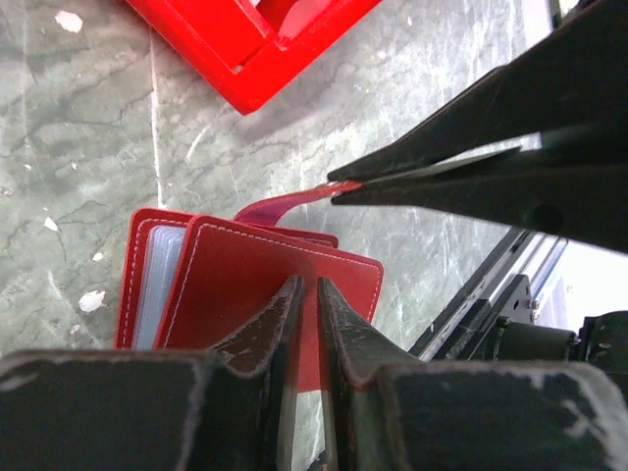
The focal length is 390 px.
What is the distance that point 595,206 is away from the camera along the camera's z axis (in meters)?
0.079

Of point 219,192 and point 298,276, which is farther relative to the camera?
point 219,192

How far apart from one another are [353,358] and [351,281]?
99 mm

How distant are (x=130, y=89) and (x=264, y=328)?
0.350 ft

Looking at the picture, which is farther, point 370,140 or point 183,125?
point 370,140

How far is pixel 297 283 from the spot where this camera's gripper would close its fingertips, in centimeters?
1.8

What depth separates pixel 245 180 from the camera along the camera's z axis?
17.6 cm

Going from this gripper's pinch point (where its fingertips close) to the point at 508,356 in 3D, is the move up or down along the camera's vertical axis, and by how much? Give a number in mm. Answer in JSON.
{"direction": "down", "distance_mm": 83}

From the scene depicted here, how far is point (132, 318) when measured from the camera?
0.137 metres

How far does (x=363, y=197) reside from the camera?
13.5cm

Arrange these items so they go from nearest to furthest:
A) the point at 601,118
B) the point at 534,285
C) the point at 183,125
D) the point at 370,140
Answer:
the point at 601,118 < the point at 183,125 < the point at 370,140 < the point at 534,285

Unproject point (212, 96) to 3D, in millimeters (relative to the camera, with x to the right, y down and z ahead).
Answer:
(-43, -61, 164)

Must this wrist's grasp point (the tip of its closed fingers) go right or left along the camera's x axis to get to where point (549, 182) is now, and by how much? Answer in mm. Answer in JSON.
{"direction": "right", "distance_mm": 52}

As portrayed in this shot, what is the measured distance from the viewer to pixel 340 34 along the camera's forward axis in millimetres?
129

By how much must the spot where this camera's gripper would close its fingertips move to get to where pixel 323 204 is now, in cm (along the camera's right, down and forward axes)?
(0.4, -3.7, 6.1)

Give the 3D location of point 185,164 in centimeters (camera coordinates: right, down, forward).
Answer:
(-5.2, -3.0, 15.6)

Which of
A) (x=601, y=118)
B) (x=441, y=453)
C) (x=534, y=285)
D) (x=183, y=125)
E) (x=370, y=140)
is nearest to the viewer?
(x=441, y=453)

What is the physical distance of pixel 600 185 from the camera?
7.6cm

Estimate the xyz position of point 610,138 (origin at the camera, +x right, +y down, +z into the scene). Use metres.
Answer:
(0.059, -0.020, 0.076)

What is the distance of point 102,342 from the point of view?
135 millimetres

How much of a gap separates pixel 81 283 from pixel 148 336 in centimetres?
2.9

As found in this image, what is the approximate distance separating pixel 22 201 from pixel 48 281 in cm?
2.6

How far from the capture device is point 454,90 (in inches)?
12.45

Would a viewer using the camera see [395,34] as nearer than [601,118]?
No

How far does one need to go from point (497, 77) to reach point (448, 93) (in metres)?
0.245

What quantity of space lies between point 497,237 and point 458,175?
0.308 m

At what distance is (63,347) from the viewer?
0.126 meters
